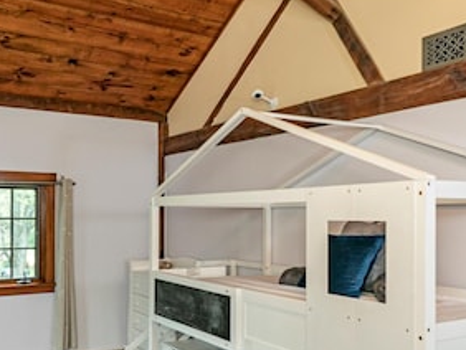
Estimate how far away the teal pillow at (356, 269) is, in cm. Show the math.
Edges: (355, 234), (355, 297)
Real size ≈ 24.0 cm
Size in the image = 297 − 234 = 63 px
Focal length ≈ 520 px
Depth = focal length × real size ÷ size in the image = 520 × 24.0 ÷ 63 = 198.1 cm
